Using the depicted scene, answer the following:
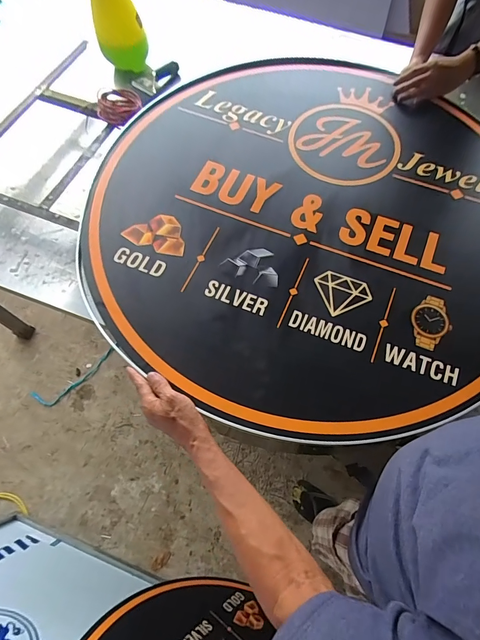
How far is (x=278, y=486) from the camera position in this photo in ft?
4.13

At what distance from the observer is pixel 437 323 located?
1.838 feet

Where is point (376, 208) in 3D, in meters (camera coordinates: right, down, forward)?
(0.278, -0.218, 0.699)

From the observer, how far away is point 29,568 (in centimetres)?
105.1

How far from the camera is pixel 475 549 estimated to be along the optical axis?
0.19 m

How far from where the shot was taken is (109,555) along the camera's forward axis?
1.20 metres

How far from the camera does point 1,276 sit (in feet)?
2.77

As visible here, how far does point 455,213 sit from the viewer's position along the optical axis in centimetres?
68.9

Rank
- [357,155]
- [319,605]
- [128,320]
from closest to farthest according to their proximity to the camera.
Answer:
[319,605] < [128,320] < [357,155]

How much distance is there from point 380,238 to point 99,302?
51.5 cm

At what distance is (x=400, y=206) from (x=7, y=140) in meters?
1.04

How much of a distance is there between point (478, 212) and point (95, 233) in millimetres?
741

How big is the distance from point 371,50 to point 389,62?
90 mm

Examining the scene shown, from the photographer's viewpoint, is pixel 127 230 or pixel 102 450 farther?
pixel 102 450

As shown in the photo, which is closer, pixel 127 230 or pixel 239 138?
pixel 127 230

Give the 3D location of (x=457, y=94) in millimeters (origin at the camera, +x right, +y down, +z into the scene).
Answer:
(682, -687, 1098)

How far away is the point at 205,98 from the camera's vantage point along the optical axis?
2.753 feet

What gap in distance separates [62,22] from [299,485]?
1623 millimetres

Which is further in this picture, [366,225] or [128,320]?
[366,225]

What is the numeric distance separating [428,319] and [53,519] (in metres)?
1.45

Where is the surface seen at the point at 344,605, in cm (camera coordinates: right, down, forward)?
(8.7, 23.5, 25.2)

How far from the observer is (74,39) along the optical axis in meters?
1.12

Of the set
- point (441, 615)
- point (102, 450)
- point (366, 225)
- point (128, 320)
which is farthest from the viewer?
point (102, 450)
